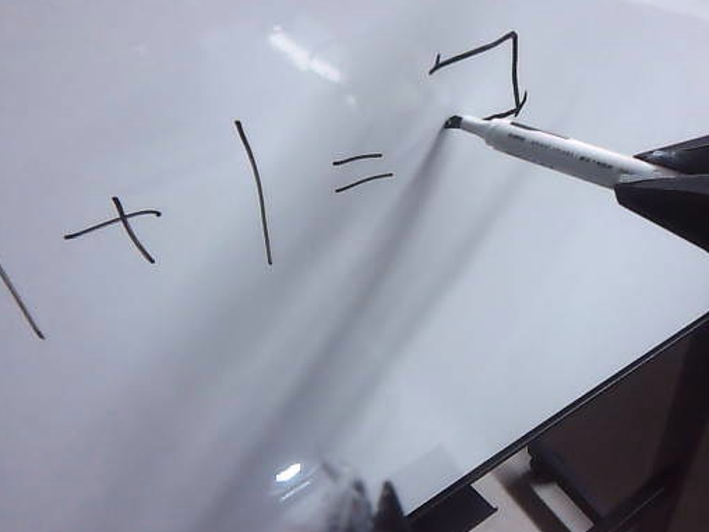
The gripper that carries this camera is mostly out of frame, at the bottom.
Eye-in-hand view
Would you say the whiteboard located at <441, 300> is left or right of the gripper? Right
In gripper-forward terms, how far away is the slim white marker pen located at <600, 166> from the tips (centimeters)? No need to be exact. Roughly 19 cm
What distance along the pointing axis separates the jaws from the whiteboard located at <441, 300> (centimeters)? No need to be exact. Roughly 25 cm
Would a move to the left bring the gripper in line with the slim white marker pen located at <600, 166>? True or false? False
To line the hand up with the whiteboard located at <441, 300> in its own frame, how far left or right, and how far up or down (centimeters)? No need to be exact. Right by 1 cm, then down by 13 cm
